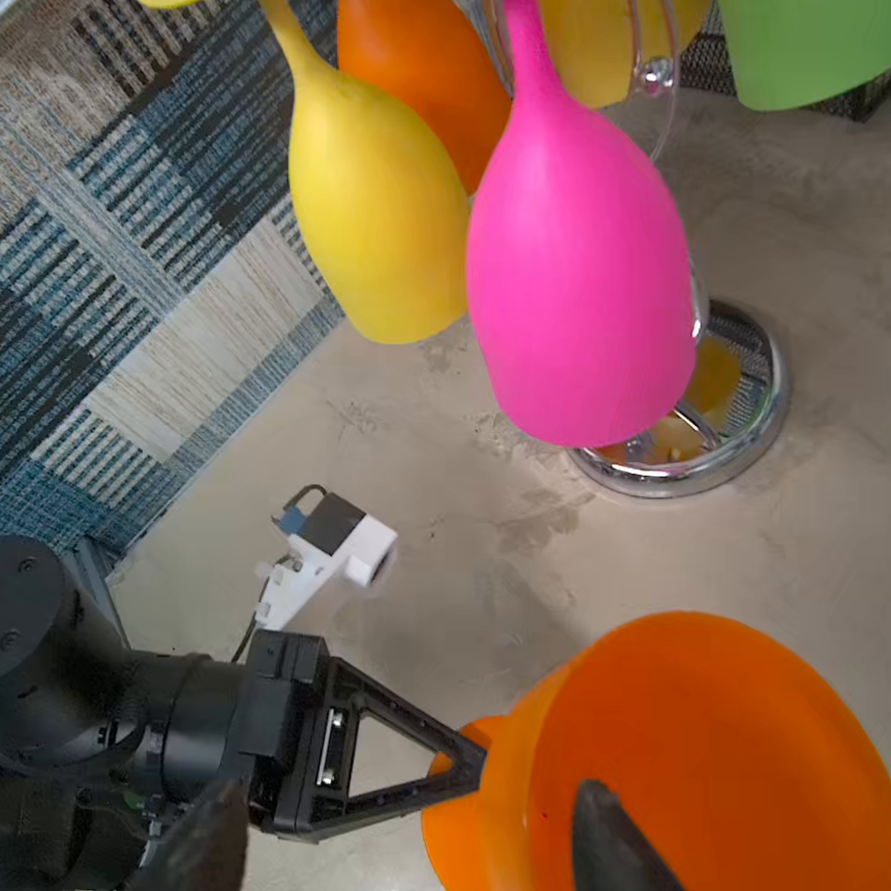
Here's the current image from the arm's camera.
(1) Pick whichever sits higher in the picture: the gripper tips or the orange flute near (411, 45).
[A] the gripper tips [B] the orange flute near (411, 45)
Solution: B
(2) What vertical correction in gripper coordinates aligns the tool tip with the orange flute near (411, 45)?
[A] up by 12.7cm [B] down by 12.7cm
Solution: A
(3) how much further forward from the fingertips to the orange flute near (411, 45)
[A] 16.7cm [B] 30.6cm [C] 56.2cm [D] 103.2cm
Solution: B
